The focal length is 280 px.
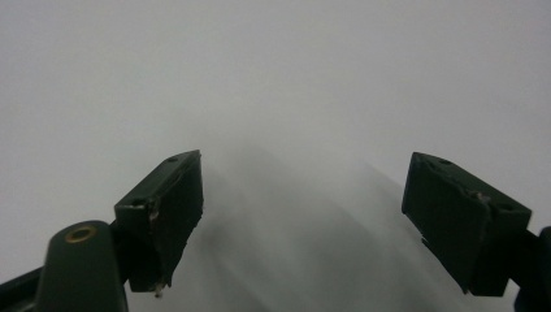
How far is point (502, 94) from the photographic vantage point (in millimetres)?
190

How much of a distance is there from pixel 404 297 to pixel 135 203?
11.5 cm

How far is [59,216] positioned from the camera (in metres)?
0.12

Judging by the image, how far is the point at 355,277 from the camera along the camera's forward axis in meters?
0.12

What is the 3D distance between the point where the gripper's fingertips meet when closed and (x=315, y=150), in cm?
4.2

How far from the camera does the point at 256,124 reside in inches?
6.15

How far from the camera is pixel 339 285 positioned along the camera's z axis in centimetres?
12.0

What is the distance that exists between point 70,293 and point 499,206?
0.09 metres

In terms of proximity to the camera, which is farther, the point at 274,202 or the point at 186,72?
the point at 186,72

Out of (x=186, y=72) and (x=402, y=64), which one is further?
(x=402, y=64)

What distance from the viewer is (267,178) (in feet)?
0.46

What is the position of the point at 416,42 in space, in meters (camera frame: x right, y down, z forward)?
(0.106, -0.085, 0.210)

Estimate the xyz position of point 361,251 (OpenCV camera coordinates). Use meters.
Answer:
(0.039, 0.043, 0.128)

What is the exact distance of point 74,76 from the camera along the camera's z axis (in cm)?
16.0

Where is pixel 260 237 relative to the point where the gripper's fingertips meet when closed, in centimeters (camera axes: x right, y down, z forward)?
(-1.5, 3.0, 1.5)

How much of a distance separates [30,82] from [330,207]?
176mm

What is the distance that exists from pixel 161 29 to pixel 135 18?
0.02 meters

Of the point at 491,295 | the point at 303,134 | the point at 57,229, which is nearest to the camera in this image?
the point at 491,295

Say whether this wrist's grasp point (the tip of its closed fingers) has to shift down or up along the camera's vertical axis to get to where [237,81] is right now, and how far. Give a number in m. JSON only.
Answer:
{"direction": "up", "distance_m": 0.052}

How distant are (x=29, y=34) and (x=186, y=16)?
9.5 cm

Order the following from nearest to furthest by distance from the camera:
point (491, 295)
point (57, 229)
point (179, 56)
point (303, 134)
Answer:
point (491, 295) → point (57, 229) → point (303, 134) → point (179, 56)

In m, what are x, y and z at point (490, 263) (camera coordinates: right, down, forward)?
(0.055, 0.027, 0.071)

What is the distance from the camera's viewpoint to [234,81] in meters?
0.17

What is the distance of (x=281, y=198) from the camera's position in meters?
0.14

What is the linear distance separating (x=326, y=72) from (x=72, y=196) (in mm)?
155

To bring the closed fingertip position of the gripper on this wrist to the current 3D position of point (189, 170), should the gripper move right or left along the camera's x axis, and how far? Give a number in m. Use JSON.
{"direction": "left", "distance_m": 0.035}

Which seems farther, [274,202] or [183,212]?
[274,202]
